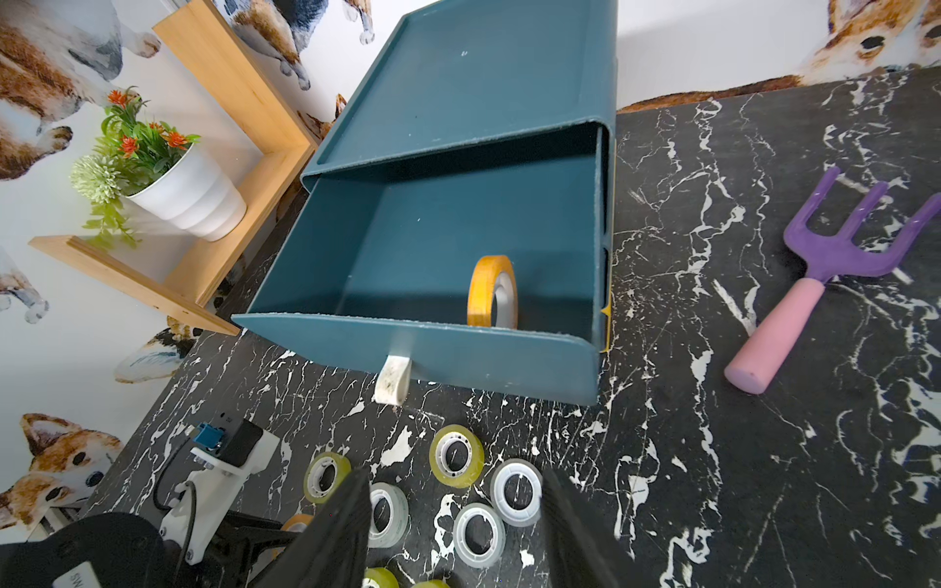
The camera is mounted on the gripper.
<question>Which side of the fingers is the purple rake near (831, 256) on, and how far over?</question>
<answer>0.309 meters to the right</answer>
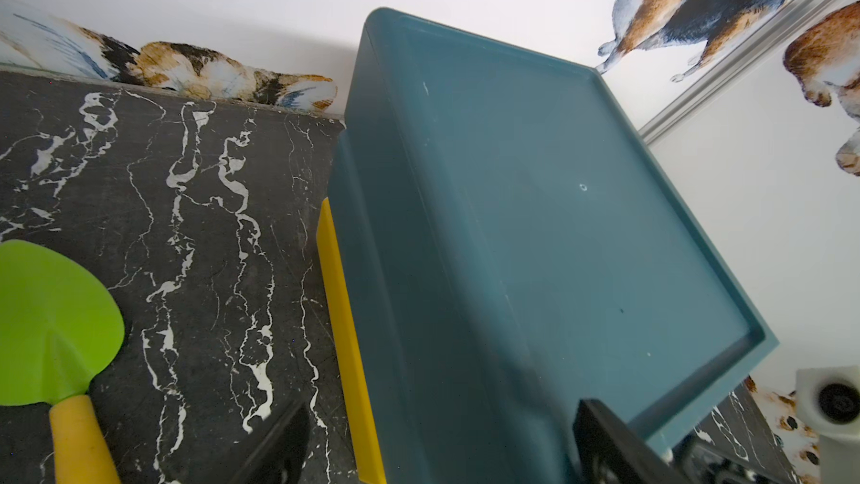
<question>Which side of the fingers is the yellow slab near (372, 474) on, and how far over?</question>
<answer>0.046 meters to the left</answer>
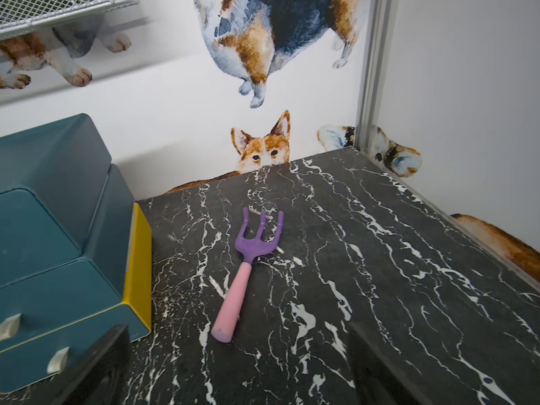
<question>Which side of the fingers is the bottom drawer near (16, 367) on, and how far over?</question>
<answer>0.262 meters to the left</answer>
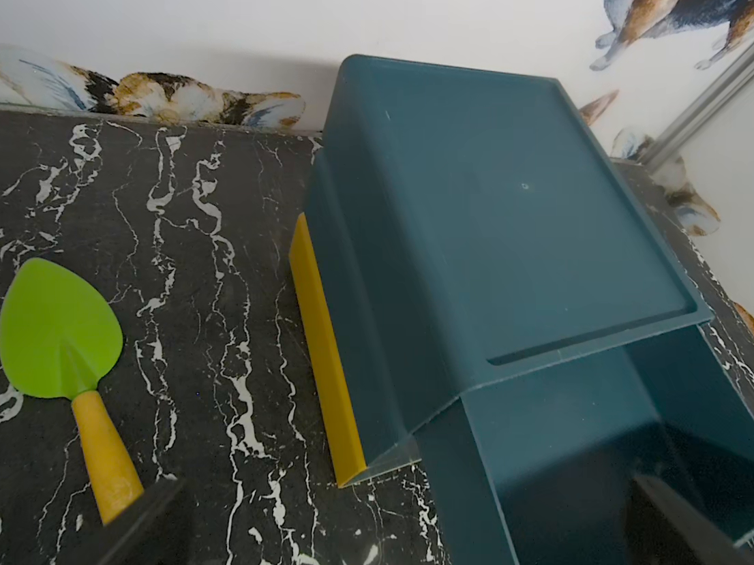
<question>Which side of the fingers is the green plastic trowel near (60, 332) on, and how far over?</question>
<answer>0.259 meters to the left</answer>
